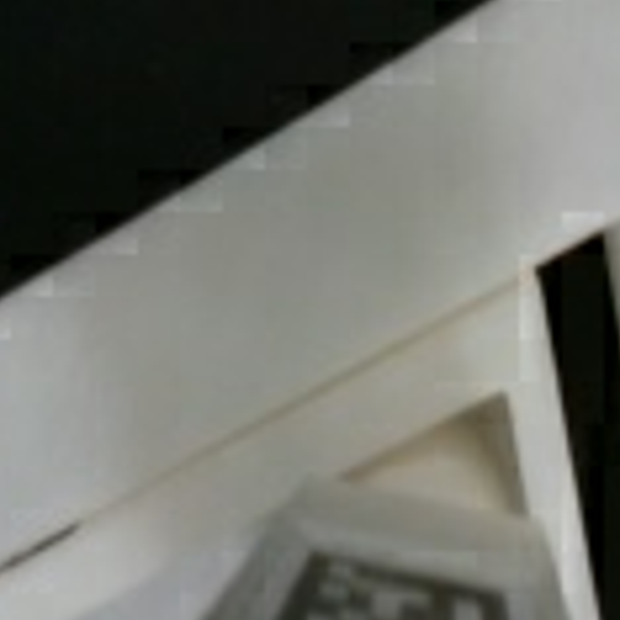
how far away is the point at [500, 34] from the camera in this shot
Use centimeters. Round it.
Looks like 11cm.

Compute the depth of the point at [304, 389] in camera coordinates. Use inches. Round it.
That's 5in.

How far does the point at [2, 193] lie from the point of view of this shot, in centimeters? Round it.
It's 15cm away.

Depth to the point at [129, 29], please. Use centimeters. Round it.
Somewhere near 14cm.

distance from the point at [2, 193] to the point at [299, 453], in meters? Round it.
Straight line: 0.06m.

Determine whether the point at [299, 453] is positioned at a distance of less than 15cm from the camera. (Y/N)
Y.

